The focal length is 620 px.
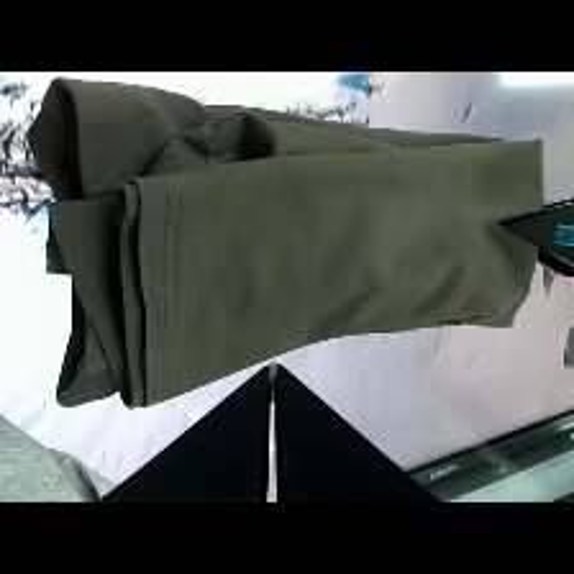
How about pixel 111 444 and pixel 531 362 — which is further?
pixel 531 362

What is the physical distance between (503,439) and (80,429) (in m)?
0.367

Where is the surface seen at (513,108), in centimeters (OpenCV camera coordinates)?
(19.1, -14.6, 47.8)

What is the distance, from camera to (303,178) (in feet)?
1.154

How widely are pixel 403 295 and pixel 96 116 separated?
223 millimetres

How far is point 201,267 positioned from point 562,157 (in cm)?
34.3

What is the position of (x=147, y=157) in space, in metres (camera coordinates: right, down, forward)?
(-0.065, -0.075, 0.332)

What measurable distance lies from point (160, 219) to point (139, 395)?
9.9cm

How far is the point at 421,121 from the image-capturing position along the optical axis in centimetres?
44.0

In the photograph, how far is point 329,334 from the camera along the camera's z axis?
1.313ft

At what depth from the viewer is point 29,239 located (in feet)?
1.108

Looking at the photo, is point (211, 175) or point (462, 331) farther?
point (462, 331)

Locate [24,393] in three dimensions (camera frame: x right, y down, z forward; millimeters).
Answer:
(-137, 54, 347)

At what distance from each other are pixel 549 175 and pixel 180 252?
340mm

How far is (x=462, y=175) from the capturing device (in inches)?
16.06

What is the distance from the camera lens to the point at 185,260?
330mm

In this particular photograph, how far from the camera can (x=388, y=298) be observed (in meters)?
0.405

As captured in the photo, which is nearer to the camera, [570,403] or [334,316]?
[334,316]

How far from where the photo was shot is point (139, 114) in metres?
0.324

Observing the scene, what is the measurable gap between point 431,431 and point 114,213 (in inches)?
12.45

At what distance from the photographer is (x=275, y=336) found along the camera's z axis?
37.8 cm
